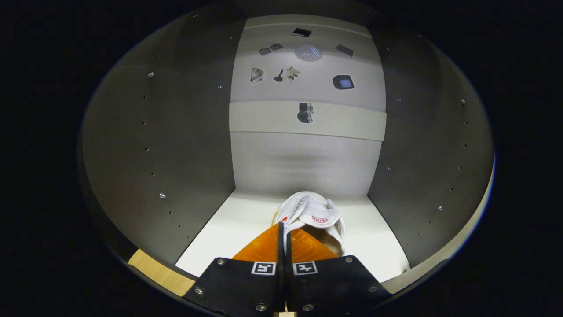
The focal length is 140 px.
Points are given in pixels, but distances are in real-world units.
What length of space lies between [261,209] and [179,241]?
6.96 inches

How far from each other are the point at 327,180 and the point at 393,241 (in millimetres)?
212

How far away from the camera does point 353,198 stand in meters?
0.320

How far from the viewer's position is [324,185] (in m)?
0.324

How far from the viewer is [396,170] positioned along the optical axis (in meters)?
0.213

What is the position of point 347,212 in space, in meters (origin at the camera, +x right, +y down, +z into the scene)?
(0.130, 0.114, 0.265)

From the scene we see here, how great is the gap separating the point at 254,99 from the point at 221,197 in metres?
0.245

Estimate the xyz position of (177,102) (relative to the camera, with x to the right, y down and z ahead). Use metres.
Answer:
(-0.138, -0.091, 0.129)

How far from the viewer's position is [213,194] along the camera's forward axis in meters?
0.246

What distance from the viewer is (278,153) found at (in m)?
0.304

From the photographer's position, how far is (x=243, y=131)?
0.293 meters

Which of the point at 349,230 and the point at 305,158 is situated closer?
the point at 349,230

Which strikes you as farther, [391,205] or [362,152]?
[362,152]

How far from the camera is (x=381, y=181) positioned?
0.266 metres

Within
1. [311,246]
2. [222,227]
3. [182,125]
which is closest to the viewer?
[311,246]

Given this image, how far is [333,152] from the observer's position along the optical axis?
0.294 meters

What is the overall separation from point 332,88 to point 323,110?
6.3 centimetres

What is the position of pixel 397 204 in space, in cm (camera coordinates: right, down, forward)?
(20.6, 8.5, 19.3)

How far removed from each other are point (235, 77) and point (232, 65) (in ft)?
0.130

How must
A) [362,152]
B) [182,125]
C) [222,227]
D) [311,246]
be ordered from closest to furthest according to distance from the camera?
[311,246] < [182,125] < [222,227] < [362,152]

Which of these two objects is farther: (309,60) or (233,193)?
(233,193)

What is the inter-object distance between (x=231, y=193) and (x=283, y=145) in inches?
7.04

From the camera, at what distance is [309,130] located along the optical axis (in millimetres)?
282
